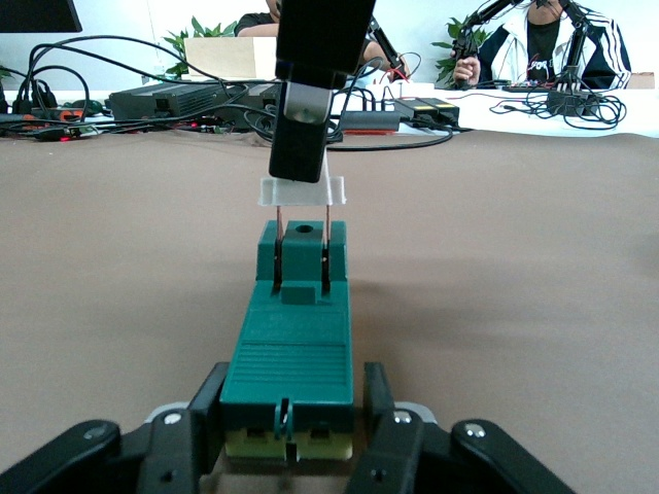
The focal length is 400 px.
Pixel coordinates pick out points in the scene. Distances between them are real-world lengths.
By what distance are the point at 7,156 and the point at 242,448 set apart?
57.2 cm

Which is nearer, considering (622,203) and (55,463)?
(55,463)

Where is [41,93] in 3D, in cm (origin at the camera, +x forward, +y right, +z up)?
(69.9, -51.4, 28.0)

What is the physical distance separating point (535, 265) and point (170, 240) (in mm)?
256

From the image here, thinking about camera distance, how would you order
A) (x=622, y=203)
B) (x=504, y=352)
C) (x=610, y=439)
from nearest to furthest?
(x=610, y=439)
(x=504, y=352)
(x=622, y=203)

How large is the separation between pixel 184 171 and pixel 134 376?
31.9 cm

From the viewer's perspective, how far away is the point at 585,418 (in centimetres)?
15.4

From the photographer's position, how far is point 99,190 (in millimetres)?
393

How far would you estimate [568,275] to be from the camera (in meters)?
0.246

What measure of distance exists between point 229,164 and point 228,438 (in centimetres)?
38.9

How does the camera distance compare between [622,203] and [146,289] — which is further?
[622,203]

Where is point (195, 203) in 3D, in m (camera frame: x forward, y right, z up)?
(0.362, -0.125, 0.044)

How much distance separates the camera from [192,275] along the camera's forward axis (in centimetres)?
25.3

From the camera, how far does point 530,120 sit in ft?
2.337

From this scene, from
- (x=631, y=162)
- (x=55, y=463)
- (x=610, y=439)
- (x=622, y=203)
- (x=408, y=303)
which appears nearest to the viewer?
(x=55, y=463)

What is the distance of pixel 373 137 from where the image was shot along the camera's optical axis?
1.922ft

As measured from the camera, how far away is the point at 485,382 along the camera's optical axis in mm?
171

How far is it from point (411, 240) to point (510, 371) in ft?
0.435

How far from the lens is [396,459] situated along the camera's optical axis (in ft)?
0.296

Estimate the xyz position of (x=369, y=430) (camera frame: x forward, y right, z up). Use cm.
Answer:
(13.8, 1.3, -6.2)

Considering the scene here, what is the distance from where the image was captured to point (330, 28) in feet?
0.450

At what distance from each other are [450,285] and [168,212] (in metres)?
0.242

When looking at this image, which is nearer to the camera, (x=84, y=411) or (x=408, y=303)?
(x=84, y=411)
